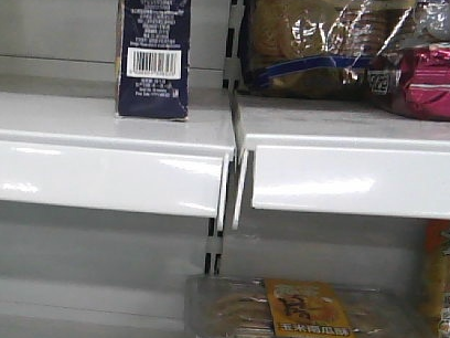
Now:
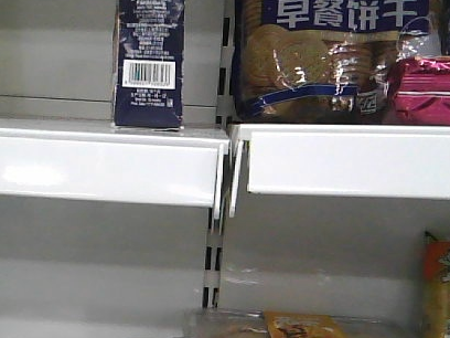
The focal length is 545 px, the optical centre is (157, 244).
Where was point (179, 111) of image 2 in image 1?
[184, 100]
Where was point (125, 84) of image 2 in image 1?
[129, 73]
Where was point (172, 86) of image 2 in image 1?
[178, 76]
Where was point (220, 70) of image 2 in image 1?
[228, 30]
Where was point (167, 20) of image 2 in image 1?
[173, 7]
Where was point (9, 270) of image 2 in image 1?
[13, 232]
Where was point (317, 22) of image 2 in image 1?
out of view
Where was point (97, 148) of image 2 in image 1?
[101, 155]
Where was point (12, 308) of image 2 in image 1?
[17, 270]
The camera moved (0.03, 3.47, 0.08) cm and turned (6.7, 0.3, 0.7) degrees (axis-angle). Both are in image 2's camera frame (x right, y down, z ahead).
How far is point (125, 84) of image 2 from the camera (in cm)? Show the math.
Same point in image 1: (129, 73)
Lens distortion: small
Corrected for the turn = (129, 73) rotated by (-6.7, -0.3, -0.7) degrees = (125, 141)
Disparity in y = 141 - 84 = 57 px
Pixels from centre = 141 - 244 = -103 px
Depth = (focal length * move down - pixels from centre * move ahead) / disparity = (545 * 3.47 - (-103) * 0.08) / 57 = (1891.15 - (-8.24)) / 57 = 1899.39 / 57 = 33.3 cm
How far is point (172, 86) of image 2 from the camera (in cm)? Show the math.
Same point in image 1: (178, 76)
Lens distortion: small
Corrected for the turn = (178, 76) rotated by (-6.7, -0.3, -0.7) degrees = (173, 143)
Disparity in y = 143 - 86 = 57 px
Pixels from centre = 143 - 244 = -101 px
Depth = (focal length * move down - pixels from centre * move ahead) / disparity = (545 * 3.47 - (-101) * 0.08) / 57 = (1891.15 - (-8.08)) / 57 = 1899.23 / 57 = 33.3 cm
